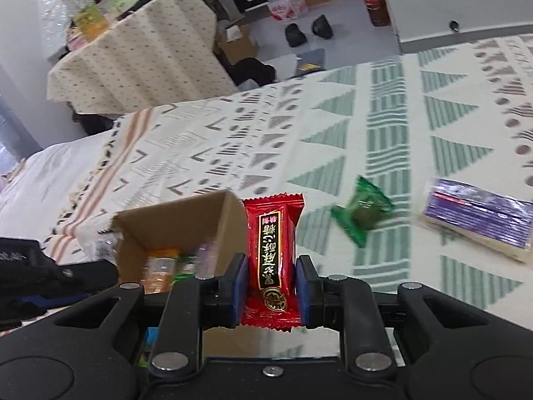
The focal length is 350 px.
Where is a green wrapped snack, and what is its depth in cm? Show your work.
Location: (363, 213)
Opposite edges: (343, 231), (381, 189)
Size in pixels = sqrt((381 - 343)^2 + (231 - 189)^2) = 57 px
Actual size ≈ 5.5 cm
Depth = focal length * actual size / size in pixels = 350 * 5.5 / 57 = 33.8 cm
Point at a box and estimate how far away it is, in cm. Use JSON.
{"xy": [232, 229], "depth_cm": 28.3}
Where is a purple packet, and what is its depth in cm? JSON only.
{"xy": [481, 218], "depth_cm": 25.7}
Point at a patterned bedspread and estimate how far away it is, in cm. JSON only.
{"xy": [472, 114], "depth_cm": 37.6}
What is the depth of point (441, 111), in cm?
40.6
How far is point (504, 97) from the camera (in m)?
0.37
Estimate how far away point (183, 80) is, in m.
0.93
